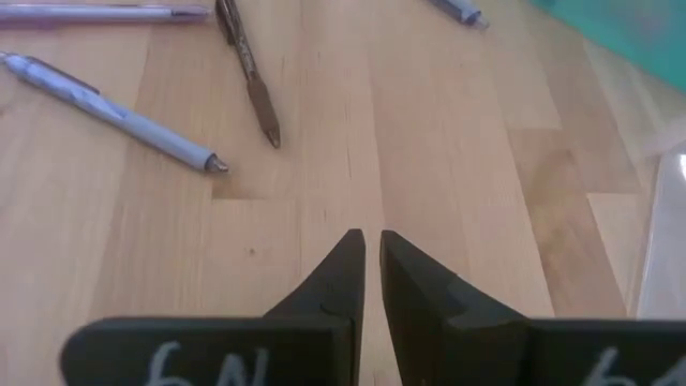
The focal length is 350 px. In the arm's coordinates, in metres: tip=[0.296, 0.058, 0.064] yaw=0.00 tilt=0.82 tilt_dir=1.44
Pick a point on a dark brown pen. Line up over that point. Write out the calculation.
Dark brown pen: pixel (258, 101)
Spot straight below the gripper: (342, 294)
Gap right in the image ~ -0.054 m
Gap up in the image ~ 0.110 m
Image right, in the arm's axes = (cos(yaw), sin(yaw)) = (cos(0.00), sin(0.00)) = (1.000, 0.000)
Image up, in the arm's axes = (-sin(yaw), cos(yaw)) = (0.000, 1.000)
Move = gap right * image right + gap up * image up = -0.054 * (1.000, 0.000) + 0.110 * (0.000, 1.000) = (-0.054, 0.110) m
Goal = tip + move = (0.296, 0.058) + (-0.054, 0.110) = (0.242, 0.168) m
Length of the move = sqrt((-0.054)**2 + 0.110**2) = 0.123 m
Already lined up (within 0.02 m)? 0.123 >= 0.02, so no
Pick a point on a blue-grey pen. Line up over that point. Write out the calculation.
Blue-grey pen: pixel (34, 71)
Spot straight below the gripper: (342, 294)
Gap right in the image ~ -0.172 m
Gap up in the image ~ 0.108 m
Image right, in the arm's axes = (cos(yaw), sin(yaw)) = (cos(0.00), sin(0.00)) = (1.000, 0.000)
Image up, in the arm's axes = (-sin(yaw), cos(yaw)) = (0.000, 1.000)
Move = gap right * image right + gap up * image up = -0.172 * (1.000, 0.000) + 0.108 * (0.000, 1.000) = (-0.172, 0.108) m
Goal = tip + move = (0.296, 0.058) + (-0.172, 0.108) = (0.124, 0.166) m
Length of the move = sqrt((-0.172)**2 + 0.108**2) = 0.203 m
Already lined up (within 0.02 m)? 0.203 >= 0.02, so no
